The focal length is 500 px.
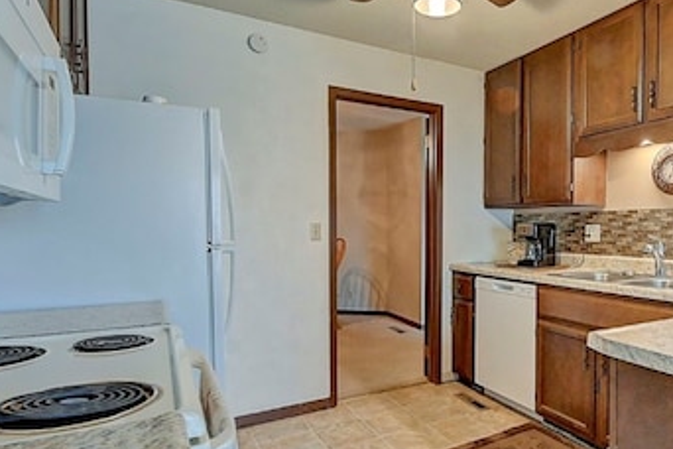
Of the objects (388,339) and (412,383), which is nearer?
(412,383)

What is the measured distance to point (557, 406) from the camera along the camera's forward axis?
7.96 feet

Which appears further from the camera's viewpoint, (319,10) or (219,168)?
(319,10)

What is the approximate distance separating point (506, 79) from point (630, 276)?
1611 millimetres

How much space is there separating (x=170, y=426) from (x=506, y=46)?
3.01m

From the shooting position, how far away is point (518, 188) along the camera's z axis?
3.17 m

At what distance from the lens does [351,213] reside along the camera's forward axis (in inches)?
255

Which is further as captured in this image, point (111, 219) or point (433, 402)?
point (433, 402)

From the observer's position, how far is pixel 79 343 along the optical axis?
139cm

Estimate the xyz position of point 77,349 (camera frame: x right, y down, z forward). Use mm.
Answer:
(-588, 302, 1338)

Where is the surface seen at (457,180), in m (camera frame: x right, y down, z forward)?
(0.90, -0.32, 3.50)

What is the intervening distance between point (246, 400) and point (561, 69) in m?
2.68

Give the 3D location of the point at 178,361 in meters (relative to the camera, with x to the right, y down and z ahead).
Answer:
(-0.32, 0.29, 1.14)

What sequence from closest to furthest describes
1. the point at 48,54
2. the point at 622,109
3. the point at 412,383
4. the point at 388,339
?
the point at 48,54 → the point at 622,109 → the point at 412,383 → the point at 388,339

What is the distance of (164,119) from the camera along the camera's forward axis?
1.98m

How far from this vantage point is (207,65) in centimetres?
293

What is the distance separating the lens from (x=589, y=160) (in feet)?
9.07

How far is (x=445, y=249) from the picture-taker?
3.46m

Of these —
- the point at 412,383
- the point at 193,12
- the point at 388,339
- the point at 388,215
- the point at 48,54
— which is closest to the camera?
the point at 48,54

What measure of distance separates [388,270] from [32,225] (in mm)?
4612

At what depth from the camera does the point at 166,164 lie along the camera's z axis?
1.97 metres

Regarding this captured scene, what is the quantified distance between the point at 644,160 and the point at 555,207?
650 mm

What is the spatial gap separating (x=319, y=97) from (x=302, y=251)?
3.09ft
